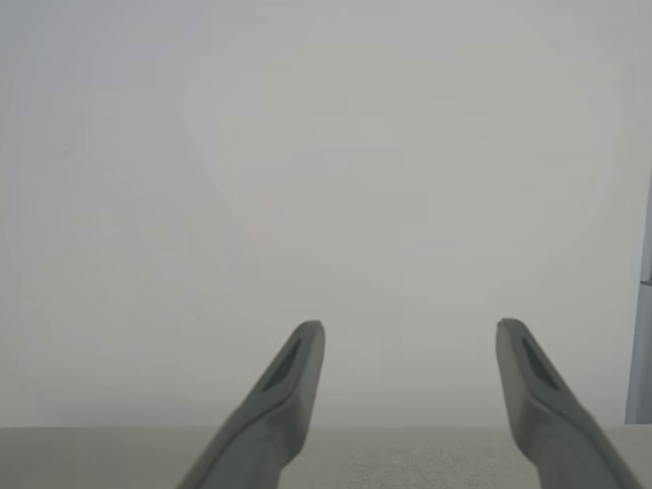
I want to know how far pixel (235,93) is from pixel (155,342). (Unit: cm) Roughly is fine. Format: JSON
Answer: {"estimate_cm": 38}
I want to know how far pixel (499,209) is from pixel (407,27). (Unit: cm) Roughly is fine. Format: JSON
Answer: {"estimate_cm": 24}
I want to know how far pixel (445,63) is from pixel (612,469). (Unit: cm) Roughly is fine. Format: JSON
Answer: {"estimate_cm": 50}
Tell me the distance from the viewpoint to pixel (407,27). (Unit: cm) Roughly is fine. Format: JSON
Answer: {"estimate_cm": 49}
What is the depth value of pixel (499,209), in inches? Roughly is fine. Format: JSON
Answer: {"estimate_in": 20}
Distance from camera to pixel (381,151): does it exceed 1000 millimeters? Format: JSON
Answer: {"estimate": false}
